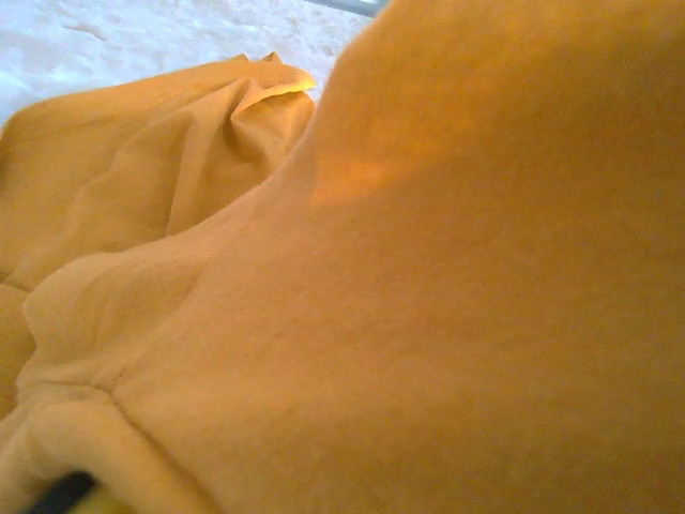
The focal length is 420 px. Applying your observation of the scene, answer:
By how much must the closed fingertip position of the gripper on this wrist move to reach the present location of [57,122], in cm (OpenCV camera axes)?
(-16.9, -11.8, 15.8)

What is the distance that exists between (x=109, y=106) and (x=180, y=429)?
0.276 meters

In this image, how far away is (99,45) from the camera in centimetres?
31.3

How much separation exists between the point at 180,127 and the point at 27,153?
0.281 ft

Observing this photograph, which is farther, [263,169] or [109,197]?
[263,169]

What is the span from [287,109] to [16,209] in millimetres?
195

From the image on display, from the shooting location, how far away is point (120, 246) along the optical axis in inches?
9.03

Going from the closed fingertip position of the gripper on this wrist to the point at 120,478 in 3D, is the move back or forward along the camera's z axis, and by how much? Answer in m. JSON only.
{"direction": "back", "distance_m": 0.034}

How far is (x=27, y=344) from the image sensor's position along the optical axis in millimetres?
189

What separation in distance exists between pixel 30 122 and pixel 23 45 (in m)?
0.086

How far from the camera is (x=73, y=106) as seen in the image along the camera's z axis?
10.29 inches

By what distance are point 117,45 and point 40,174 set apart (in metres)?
0.145

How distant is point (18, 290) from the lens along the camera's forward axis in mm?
196

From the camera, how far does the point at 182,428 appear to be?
0.211ft

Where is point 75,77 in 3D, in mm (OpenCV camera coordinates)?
(-181, -127, 290)

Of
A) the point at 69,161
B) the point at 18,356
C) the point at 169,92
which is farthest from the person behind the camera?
the point at 169,92

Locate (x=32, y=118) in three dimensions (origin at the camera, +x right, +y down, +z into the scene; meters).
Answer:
(-0.178, -0.083, 0.244)

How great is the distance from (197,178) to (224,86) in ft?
0.320

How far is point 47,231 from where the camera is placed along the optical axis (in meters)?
0.221

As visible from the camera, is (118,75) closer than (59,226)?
No

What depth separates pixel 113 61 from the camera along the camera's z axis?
312mm

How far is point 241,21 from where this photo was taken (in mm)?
403

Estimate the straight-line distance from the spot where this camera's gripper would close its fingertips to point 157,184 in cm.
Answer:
20.9

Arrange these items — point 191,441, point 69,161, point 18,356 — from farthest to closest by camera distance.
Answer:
point 69,161, point 18,356, point 191,441

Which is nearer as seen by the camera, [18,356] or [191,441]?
[191,441]

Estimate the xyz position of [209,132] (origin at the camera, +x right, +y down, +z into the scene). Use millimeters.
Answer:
(-82, -84, 273)
